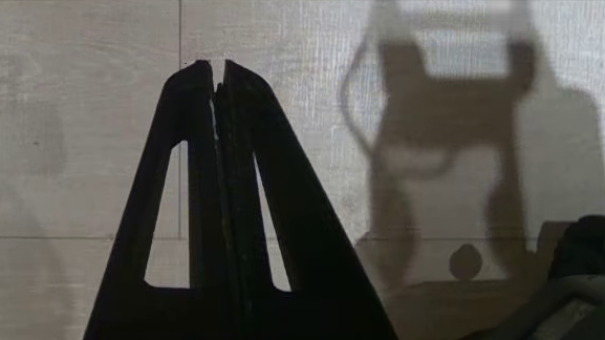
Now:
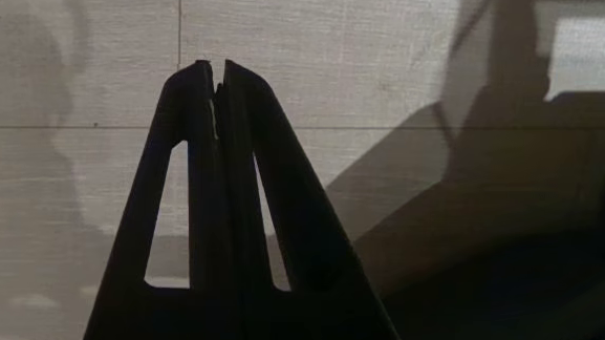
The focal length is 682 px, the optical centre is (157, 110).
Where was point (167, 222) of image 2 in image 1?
hidden
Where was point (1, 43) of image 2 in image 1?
[38, 165]
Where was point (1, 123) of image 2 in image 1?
[32, 233]
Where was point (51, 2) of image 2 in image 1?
[80, 132]
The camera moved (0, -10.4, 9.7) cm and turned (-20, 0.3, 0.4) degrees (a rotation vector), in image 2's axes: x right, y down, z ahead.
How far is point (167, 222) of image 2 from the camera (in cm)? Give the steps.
Match in image 1: hidden, so can't triangulate
Depth ≈ 48.3 cm
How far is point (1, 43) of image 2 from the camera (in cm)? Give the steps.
Match in image 1: (38, 165)
Lens distortion: small
With the camera's turn undone = (38, 165) rotated by (20, -0.3, -0.4) degrees = (30, -77)
Disparity in y = -77 - 43 = -120 px
Pixels from centre = -77 - 110 = -187 px
Depth = (focal length · move down - pixels from centre · move ahead) / disparity = (682 · (-10.4) - (-187) · 9.7) / (-120) = (-7092.8 - (-1813.9)) / (-120) = -5278.9 / (-120) = 44.0 cm
